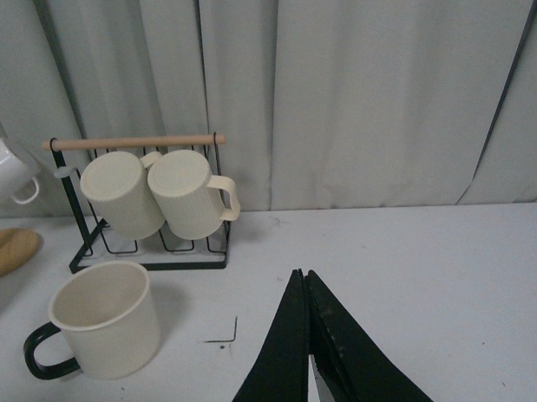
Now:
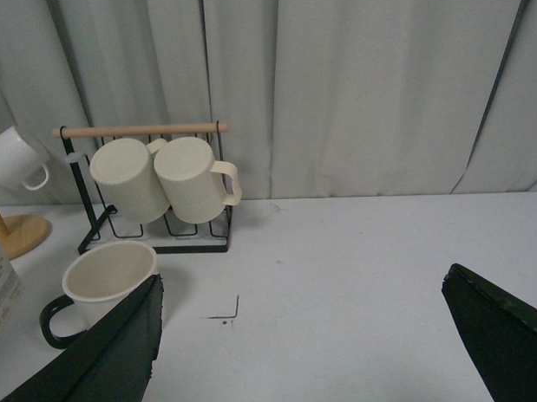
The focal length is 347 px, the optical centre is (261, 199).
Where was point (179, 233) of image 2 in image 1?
[175, 248]
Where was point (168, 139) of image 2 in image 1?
[163, 152]
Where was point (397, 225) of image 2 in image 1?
[402, 239]
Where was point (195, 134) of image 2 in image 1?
[192, 146]
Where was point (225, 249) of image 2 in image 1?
[223, 266]
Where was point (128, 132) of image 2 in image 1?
[122, 145]
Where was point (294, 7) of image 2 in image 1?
[295, 13]
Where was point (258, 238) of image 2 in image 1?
[257, 253]
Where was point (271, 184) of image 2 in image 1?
[270, 195]
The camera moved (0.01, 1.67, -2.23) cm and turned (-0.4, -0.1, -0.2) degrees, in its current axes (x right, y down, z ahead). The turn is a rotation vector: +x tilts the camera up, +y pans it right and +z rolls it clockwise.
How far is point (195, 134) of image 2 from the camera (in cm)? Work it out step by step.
In image 1: (192, 146)
Lens distortion: small
With the camera's turn undone = (192, 146) rotated by (0.4, 0.1, 0.2) degrees = (193, 143)
Shift in y = 143 - 134 = 9 px, too small to triangulate
Depth ≈ 49.8 cm
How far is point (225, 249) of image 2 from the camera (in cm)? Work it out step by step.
In image 1: (223, 266)
Lens distortion: small
With the camera's turn undone = (223, 266) rotated by (0.4, 0.1, 0.2) degrees = (223, 263)
Shift in y = 263 - 249 = 14 px
Pixels from centre = 263 - 199 = 64 px
Depth = (focal length * move down - pixels from centre * move ahead) / shift = (347 * 1.67 - 64 * (-2.23)) / 14 = (579.49 - (-142.72)) / 14 = 722.21 / 14 = 51.6 cm
